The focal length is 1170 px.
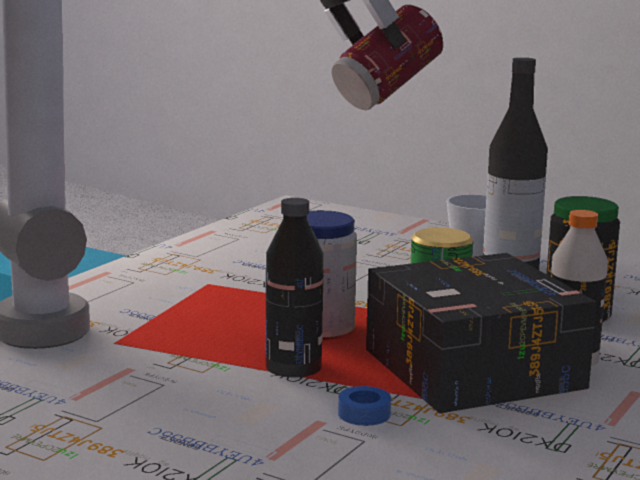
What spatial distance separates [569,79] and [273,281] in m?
2.637

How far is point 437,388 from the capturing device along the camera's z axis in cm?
117.7

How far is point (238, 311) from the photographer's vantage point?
1.457m

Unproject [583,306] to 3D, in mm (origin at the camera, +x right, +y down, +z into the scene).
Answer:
(273, 69, 1211)

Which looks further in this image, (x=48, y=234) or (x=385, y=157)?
(x=385, y=157)

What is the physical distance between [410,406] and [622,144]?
2.601 metres

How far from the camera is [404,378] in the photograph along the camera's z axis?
124.8 centimetres

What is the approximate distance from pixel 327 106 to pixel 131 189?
3.956ft

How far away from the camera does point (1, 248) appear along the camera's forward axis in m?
1.339

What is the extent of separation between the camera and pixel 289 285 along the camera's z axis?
1232 millimetres

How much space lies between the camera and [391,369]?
4.192 ft

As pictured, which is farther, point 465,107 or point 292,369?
point 465,107

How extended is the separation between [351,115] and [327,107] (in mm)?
114

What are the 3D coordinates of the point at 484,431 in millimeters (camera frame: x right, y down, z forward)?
(161, 187, 1144)

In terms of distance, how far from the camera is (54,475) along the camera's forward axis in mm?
1046

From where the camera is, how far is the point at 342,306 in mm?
1359

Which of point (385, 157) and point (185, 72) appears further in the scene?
point (185, 72)
